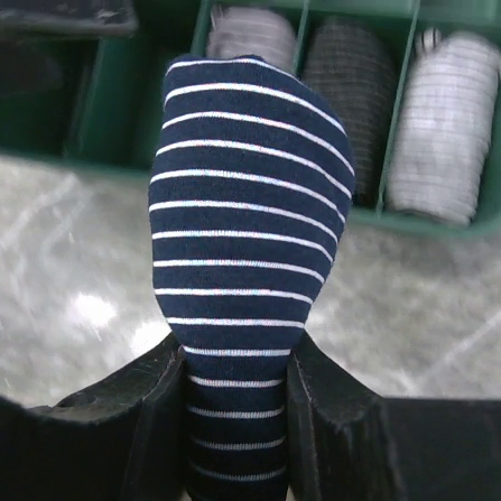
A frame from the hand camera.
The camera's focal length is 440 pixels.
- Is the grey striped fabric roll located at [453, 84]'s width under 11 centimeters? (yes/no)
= Yes.
